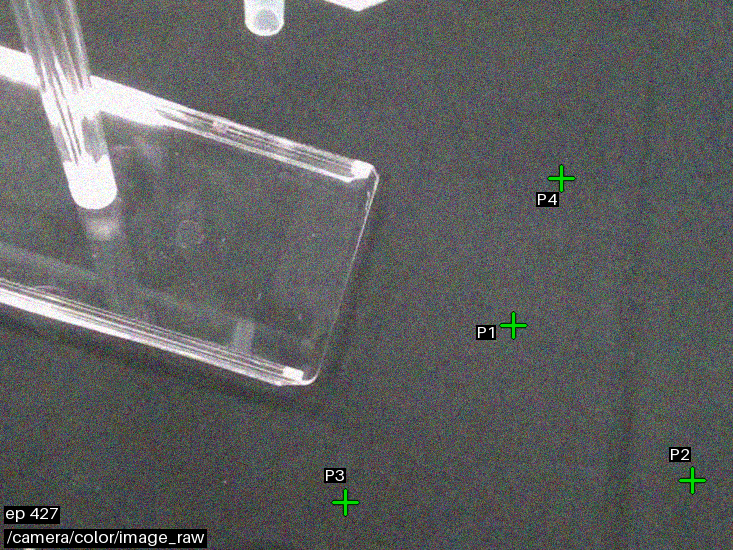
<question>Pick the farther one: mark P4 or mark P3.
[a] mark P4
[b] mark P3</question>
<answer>a</answer>
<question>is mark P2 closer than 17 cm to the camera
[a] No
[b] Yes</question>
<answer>a</answer>
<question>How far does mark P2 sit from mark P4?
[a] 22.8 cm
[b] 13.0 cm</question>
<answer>b</answer>
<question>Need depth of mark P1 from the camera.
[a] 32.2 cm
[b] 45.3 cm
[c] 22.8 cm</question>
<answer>a</answer>
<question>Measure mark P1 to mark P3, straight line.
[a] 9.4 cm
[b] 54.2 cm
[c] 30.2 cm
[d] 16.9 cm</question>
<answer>a</answer>
